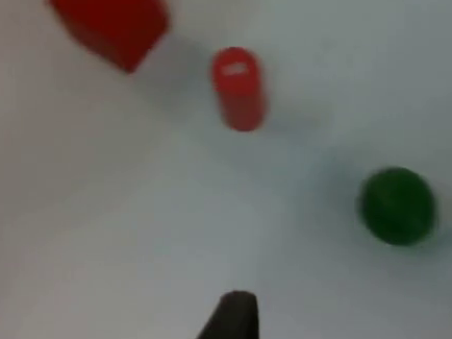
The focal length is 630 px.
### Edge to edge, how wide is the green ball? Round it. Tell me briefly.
roughly 4 centimeters

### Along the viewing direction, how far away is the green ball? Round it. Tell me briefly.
Approximately 35 centimeters.

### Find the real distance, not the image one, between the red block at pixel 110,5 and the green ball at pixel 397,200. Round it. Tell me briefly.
Straight line: 20 centimeters.

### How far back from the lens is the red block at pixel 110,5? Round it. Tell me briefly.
Maybe 38 centimeters.

